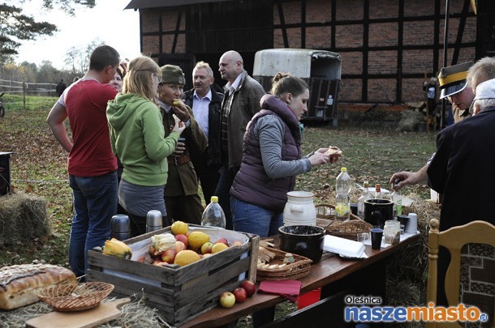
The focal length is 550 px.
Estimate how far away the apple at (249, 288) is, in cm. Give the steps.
Opposite edges: (244, 280), (253, 295)
Physical span ≈ 7.2 cm
Span in pixels = √((253 - 244)² + (295 - 280)²) = 17 px
Depth = focal length · physical span / span in pixels = 550 · 7.2 / 17 = 232.9 cm
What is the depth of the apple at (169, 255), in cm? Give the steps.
Opposite edges: (169, 248), (169, 263)
Physical span ≈ 6.4 cm
Span in pixels = 263 - 248 = 15 px
Depth = focal length · physical span / span in pixels = 550 · 6.4 / 15 = 234.7 cm
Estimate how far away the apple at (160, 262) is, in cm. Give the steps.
Opposite edges: (153, 262), (168, 264)
Physical span ≈ 6.3 cm
Span in pixels = √((168 - 153)² + (264 - 262)²) = 15 px
Depth = focal length · physical span / span in pixels = 550 · 6.3 / 15 = 231.0 cm
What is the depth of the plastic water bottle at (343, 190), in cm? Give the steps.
Opposite edges: (343, 167), (342, 220)
Physical span ≈ 36.3 cm
Span in pixels = √((343 - 342)² + (220 - 167)²) = 53 px
Depth = focal length · physical span / span in pixels = 550 · 36.3 / 53 = 376.7 cm
